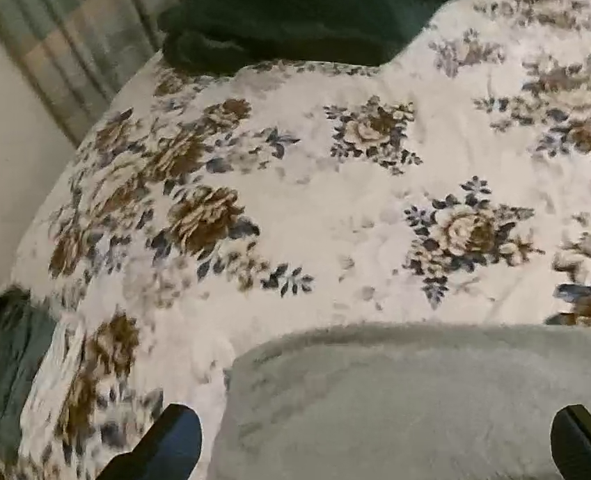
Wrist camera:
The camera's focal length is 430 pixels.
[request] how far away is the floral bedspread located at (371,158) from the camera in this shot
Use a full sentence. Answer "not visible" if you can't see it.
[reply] The depth of the floral bedspread located at (371,158) is 29.6 inches.
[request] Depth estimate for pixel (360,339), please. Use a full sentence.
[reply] In camera coordinates, pixel (360,339) has a depth of 22.0 inches.
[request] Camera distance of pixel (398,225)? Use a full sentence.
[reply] Seen from the camera, pixel (398,225) lies at a depth of 25.7 inches.
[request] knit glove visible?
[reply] No
